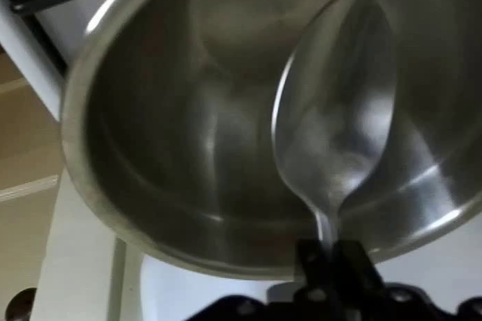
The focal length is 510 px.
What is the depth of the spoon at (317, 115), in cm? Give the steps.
Real size ≈ 4.0 cm
Edge pixels: (273, 104), (388, 133)
Apparent size = √((388 − 273)² + (133 − 104)²) = 119 px
Distance = focal length × real size ÷ apparent size = 510 × 4.0 ÷ 119 = 17.1 cm
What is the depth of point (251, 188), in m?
0.225
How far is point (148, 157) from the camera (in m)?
0.204
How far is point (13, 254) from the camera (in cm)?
78.2
